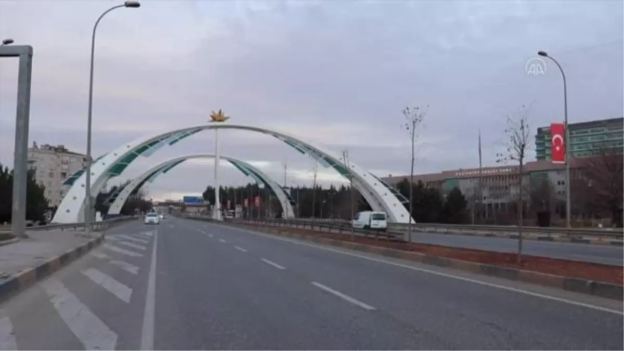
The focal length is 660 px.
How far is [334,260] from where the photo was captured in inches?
905

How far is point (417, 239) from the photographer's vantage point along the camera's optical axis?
39.6 m

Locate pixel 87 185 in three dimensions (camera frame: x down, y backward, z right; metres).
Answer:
(0.57, -37.91, -12.88)

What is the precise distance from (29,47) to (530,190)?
2178 inches

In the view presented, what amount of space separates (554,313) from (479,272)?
7.21 meters

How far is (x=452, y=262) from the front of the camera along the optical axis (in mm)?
19594

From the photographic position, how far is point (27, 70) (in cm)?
2953

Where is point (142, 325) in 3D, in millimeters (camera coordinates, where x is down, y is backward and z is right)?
(2215, -9734, -2503)

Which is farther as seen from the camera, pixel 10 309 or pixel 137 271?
pixel 137 271

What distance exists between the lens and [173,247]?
30.7 m

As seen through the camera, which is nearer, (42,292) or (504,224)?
(42,292)

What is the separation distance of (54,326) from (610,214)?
63.9 m

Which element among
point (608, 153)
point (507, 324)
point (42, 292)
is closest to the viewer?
point (507, 324)

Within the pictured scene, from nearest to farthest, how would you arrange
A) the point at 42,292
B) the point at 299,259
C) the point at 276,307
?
the point at 276,307 < the point at 42,292 < the point at 299,259

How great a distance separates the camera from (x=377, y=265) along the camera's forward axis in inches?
801

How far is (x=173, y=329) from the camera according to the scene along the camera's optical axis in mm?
9320

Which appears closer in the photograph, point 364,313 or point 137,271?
point 364,313

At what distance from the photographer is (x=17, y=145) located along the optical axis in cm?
2923

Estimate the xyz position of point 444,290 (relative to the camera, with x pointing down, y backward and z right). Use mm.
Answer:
(2413, -13805, 2767)

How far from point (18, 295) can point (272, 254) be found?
13.0 m

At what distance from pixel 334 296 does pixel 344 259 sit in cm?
1074

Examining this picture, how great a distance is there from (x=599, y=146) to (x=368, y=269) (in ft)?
185

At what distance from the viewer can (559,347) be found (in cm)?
789
